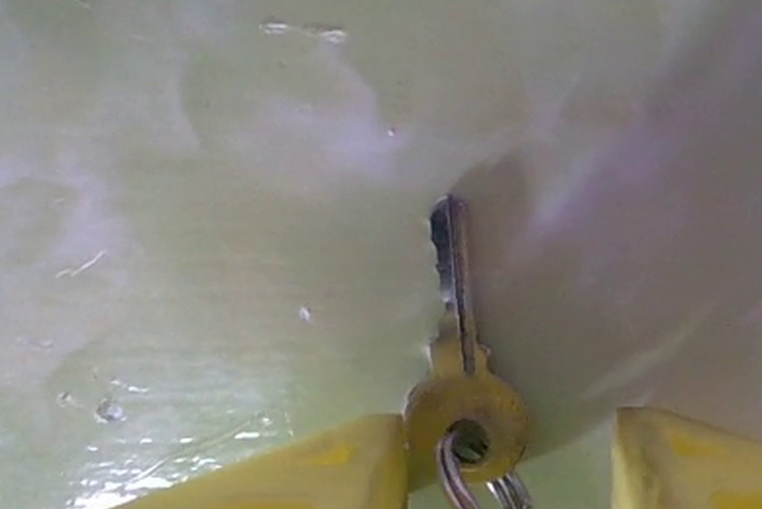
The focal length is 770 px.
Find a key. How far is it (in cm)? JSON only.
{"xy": [466, 399], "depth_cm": 9.1}
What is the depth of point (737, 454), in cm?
7.6
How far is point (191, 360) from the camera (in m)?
0.097
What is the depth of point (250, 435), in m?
0.096
